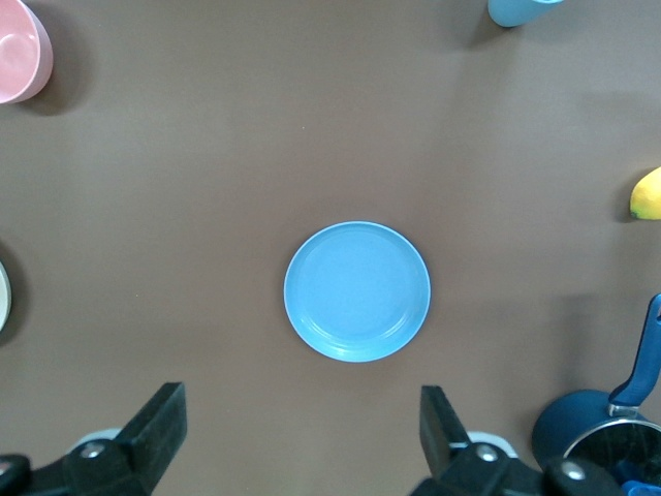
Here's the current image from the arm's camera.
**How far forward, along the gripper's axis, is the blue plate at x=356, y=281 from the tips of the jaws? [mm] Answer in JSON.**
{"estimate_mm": 394}

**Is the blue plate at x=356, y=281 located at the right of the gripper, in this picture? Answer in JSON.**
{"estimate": true}

